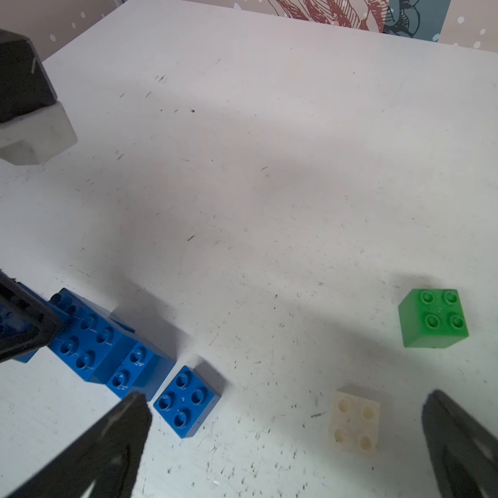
Euclidean distance to the white brick from fingertips:
11.4 cm
